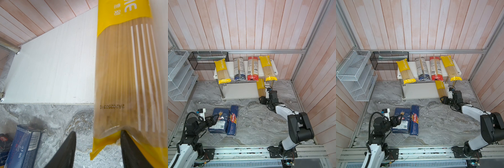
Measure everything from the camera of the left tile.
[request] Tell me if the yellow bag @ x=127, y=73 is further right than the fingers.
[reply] yes
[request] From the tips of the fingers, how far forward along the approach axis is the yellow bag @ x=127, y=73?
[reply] around 0.031 meters
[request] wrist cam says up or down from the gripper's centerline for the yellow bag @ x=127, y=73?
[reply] up
